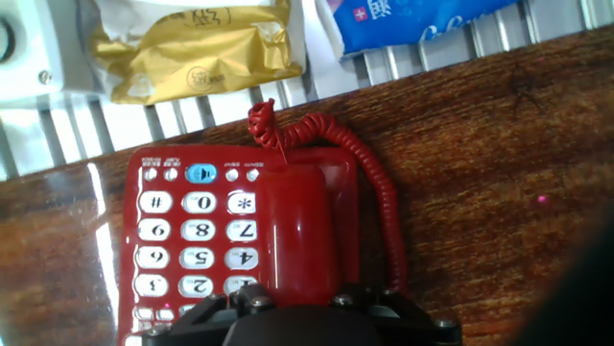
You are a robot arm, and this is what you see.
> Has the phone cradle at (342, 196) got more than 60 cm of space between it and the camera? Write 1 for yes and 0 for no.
0
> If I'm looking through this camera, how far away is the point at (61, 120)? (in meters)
It's roughly 0.332 m from the lens.
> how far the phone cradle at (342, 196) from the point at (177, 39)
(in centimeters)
Around 15.0 cm.
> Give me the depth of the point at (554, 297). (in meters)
0.324 m, roughly.
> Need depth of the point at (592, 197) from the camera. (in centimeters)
Approximately 31.5 cm.
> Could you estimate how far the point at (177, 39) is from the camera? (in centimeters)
Around 28.1 cm.
